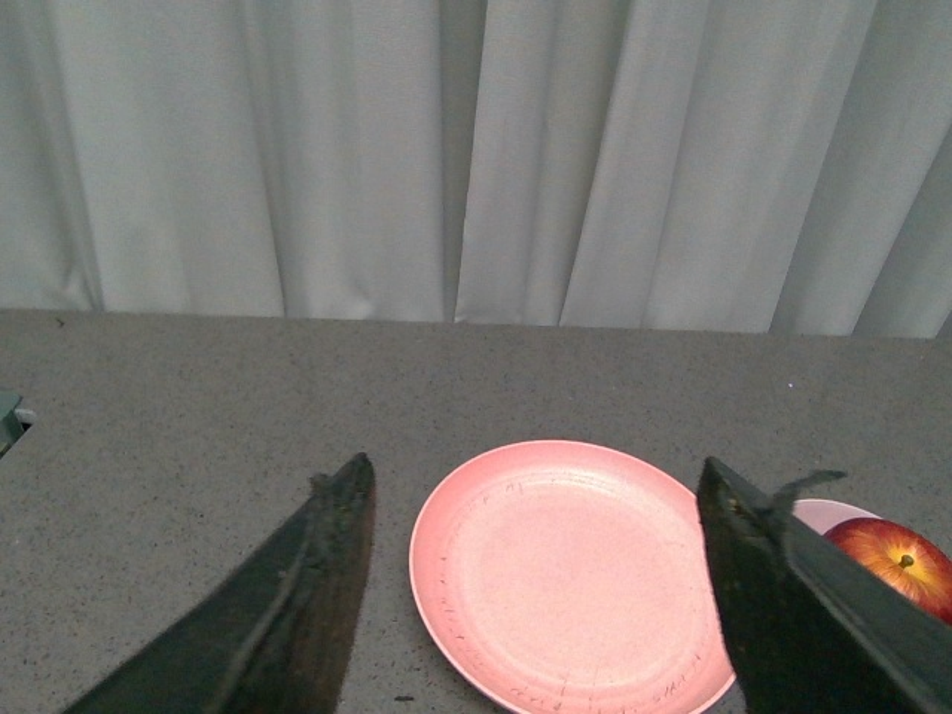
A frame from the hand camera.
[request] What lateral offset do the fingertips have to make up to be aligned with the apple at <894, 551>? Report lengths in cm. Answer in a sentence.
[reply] The lateral shift required before the jaws line up with the apple at <894, 551> is 24.8 centimeters to the right.
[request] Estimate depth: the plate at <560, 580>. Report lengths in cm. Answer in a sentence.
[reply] The plate at <560, 580> appears at a camera distance of 40.2 centimeters.
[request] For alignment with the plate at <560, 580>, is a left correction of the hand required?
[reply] Nope.
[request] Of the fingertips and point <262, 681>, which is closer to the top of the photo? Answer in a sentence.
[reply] The fingertips are nearer the top of the photo than point <262, 681>.
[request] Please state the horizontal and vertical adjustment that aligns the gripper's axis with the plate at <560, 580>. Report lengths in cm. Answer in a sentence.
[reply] The alignment correction needed for the plate at <560, 580> in the gripper's frame is 4.8 centimeters to the right and 26.1 centimeters down.
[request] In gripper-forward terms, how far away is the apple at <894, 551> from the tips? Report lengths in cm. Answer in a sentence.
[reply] Along the tool axis, the apple at <894, 551> sits beyond the tool tip by 17.7 centimeters.
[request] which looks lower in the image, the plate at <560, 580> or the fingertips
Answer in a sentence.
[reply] In the image, the plate at <560, 580> appears lower than the fingertips.
